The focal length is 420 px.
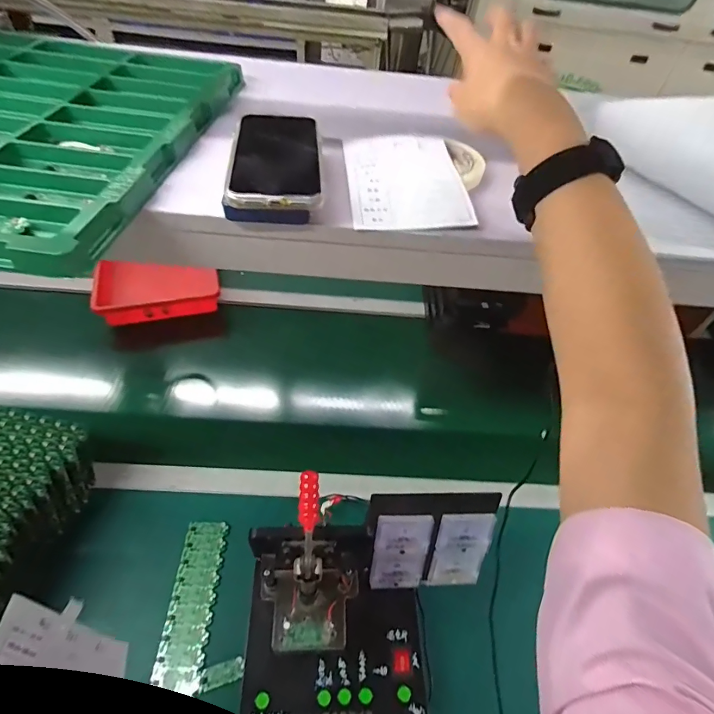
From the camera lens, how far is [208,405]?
1.174 m

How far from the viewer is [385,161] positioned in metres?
0.410

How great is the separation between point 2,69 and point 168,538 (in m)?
0.641

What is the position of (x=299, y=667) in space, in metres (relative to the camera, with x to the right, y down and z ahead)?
(-0.068, 0.366, 0.492)

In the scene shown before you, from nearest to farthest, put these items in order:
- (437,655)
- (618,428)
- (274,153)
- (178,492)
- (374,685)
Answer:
(618,428), (274,153), (374,685), (437,655), (178,492)

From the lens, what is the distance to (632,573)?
0.198 m

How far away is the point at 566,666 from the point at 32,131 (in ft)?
1.831

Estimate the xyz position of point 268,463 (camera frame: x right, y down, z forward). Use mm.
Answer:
(-158, 190, 746)

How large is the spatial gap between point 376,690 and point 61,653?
0.340m

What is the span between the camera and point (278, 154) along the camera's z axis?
1.210 feet

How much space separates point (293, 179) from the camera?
342mm

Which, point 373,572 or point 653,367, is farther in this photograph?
point 373,572

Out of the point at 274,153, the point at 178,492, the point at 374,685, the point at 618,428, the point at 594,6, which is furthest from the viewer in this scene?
the point at 594,6

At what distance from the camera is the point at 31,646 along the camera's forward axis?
0.297 metres

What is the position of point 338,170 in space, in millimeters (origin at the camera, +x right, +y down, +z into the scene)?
(-18, -175, 392)

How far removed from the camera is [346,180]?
0.385 m

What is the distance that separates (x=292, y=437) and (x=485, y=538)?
37.8 centimetres

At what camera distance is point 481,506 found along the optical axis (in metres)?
0.494

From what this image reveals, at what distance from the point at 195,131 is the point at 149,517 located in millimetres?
558

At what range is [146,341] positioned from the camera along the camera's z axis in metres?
0.900

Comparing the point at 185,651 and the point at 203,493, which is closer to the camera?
the point at 185,651

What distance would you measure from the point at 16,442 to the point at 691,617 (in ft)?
2.296
